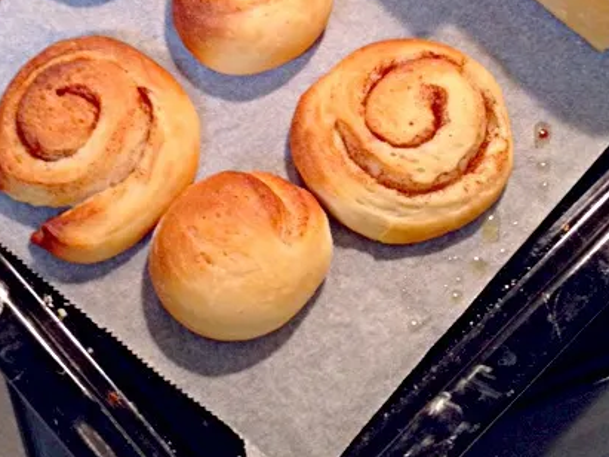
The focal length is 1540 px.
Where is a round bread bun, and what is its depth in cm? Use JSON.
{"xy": [94, 144], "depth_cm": 54.2}
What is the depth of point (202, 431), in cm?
53.7
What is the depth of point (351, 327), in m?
0.54
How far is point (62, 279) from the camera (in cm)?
54.7
